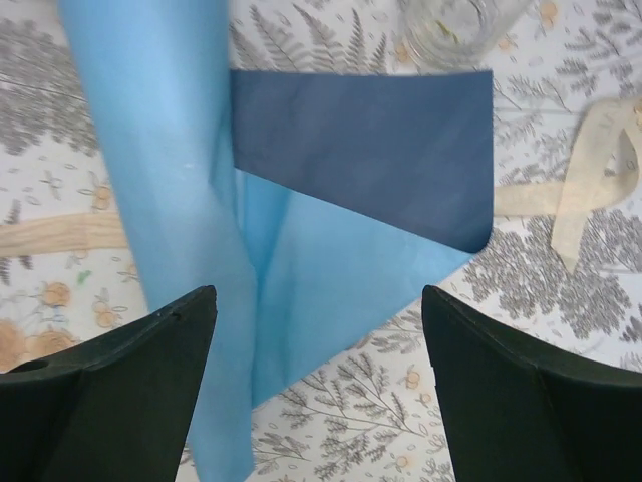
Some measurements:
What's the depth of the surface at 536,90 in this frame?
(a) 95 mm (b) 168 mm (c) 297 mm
(c)
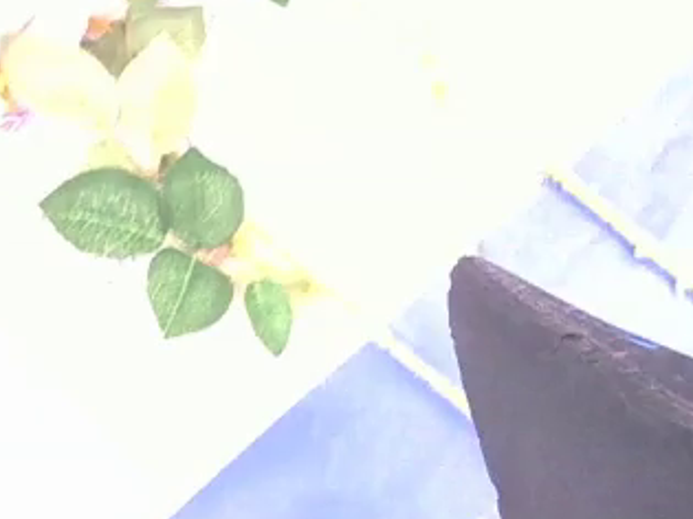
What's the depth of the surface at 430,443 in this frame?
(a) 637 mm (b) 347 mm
(b)
